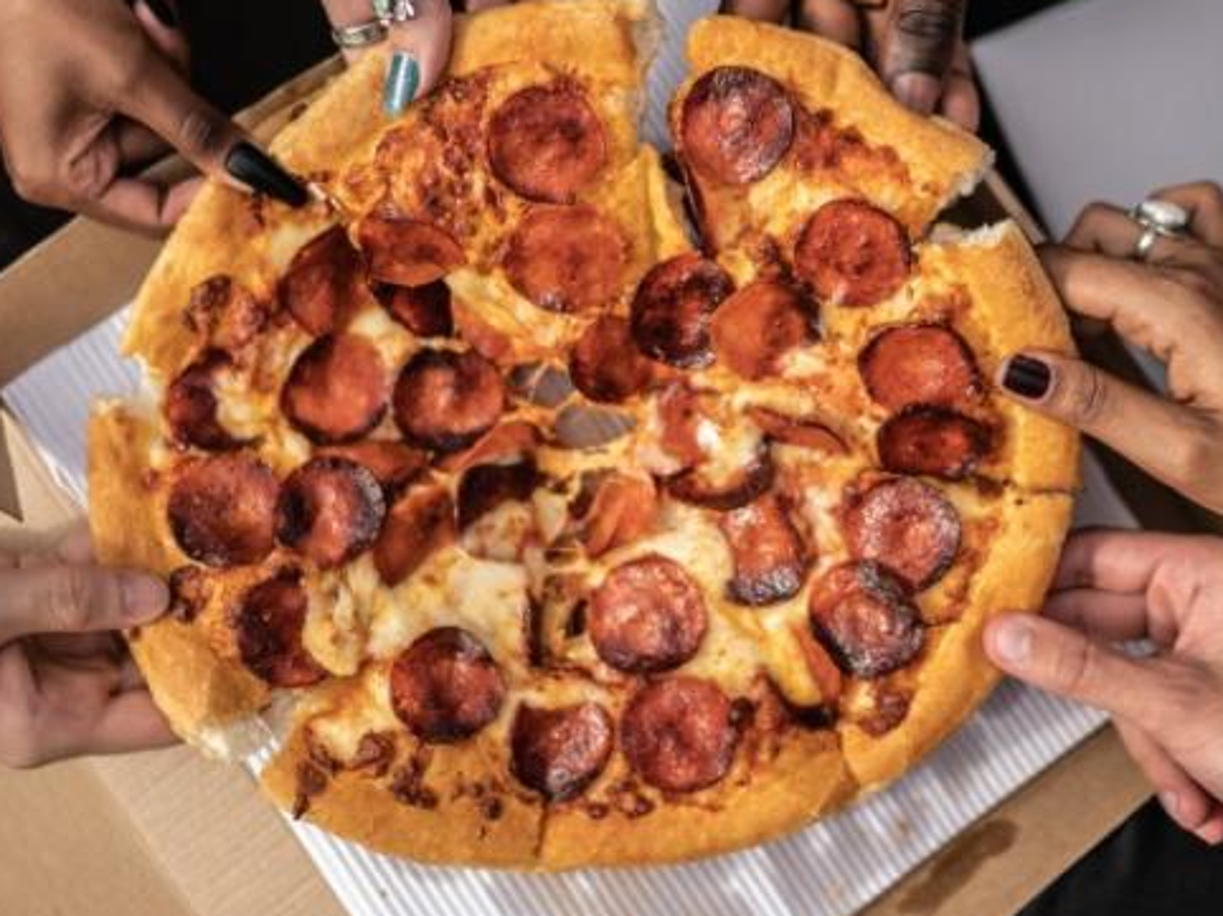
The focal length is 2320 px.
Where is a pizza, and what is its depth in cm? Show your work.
Location: (584, 445)
Edge pixels: (105, 559), (1064, 323)
Size in the image = sqrt((1064 - 105)^2 + (559 - 323)^2) = 988 px
Actual size ≈ 31.0 cm
Distance = focal length * actual size / size in the image = 2320 * 31.0 / 988 = 72.8 cm
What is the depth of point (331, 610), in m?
0.720
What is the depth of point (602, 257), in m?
0.744
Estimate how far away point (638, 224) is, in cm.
75.4
